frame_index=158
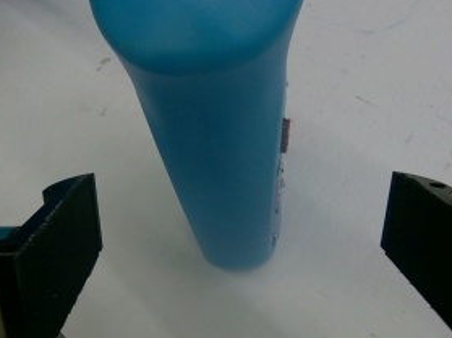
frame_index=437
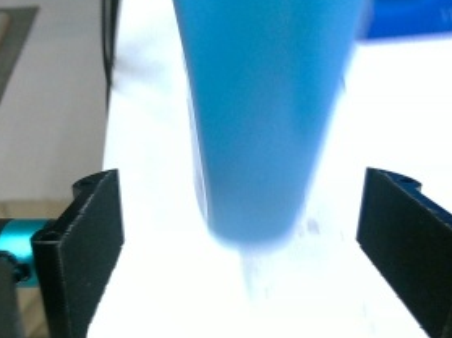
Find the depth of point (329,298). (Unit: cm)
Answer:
23.7 centimeters
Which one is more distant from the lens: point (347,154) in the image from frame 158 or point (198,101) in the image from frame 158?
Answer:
point (347,154) in the image from frame 158
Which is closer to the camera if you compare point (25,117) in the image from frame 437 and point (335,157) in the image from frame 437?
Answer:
point (335,157) in the image from frame 437
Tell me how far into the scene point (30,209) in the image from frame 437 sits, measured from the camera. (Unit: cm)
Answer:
41.6 centimeters
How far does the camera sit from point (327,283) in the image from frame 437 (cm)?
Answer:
24.2 centimeters
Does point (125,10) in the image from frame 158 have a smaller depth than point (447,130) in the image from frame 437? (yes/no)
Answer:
yes
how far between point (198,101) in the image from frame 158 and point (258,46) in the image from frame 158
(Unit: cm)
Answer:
1.8 centimeters
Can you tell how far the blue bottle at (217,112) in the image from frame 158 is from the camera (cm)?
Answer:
8.5 centimeters
